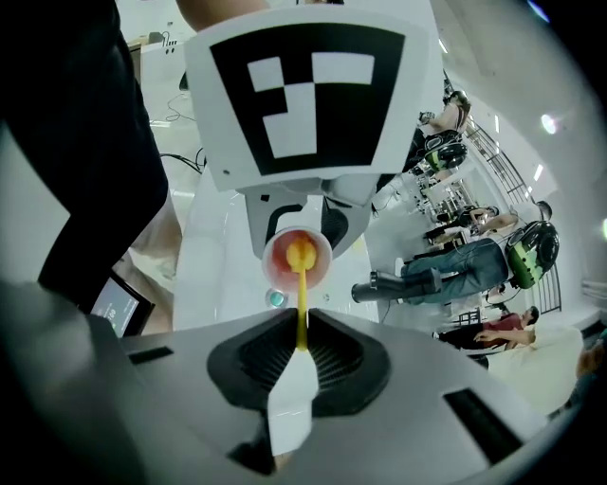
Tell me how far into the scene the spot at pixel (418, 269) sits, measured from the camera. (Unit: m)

1.112 metres.

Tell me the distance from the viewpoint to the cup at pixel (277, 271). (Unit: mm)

Depth: 163 millimetres.

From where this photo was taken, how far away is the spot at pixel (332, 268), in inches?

Estimated at 12.3 inches.

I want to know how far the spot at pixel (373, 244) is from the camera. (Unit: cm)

About 132.7 centimetres from the camera.

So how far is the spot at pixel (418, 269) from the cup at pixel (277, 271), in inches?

About 58.1 inches.

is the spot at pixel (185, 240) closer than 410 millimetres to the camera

yes

